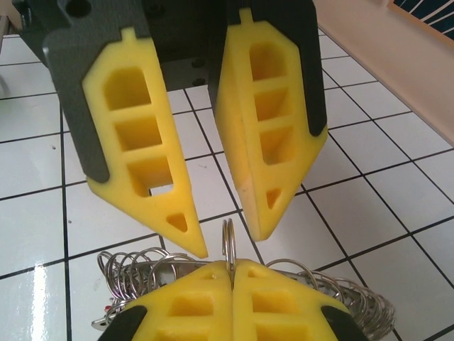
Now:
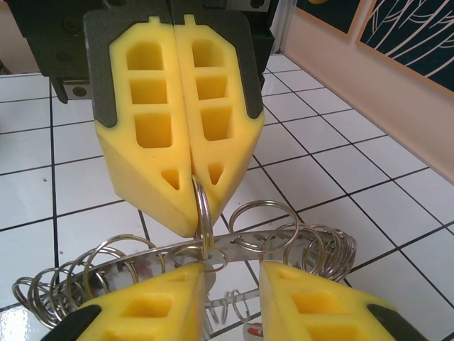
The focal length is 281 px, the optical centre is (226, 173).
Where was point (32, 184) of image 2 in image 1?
[42, 151]
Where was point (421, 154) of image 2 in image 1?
[447, 133]
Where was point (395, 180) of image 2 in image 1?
[414, 162]
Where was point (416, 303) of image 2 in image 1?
[421, 290]
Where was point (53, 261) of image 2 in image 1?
[62, 228]
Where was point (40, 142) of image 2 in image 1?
[49, 108]
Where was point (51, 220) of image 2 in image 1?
[60, 189]
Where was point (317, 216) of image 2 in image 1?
[328, 196]
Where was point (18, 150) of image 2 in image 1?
[28, 116]
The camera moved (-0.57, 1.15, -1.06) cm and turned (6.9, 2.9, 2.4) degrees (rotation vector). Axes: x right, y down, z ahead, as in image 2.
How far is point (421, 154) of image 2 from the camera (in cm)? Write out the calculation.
Match in image 1: (447, 133)
Lens distortion: small
With the camera's turn undone = (447, 133) rotated by (-6.9, -2.9, -2.4) degrees = (421, 159)
Disparity in y = 159 - 154 = 5 px, too small to triangulate
Depth by eye ≈ 54.6 cm
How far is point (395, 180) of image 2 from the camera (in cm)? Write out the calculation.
Match in image 1: (414, 162)
Lens distortion: small
With the camera's turn undone = (414, 162) rotated by (-6.9, -2.9, -2.4) degrees = (394, 188)
Disparity in y = 188 - 180 = 8 px, too small to triangulate
Depth by eye ≈ 46.7 cm
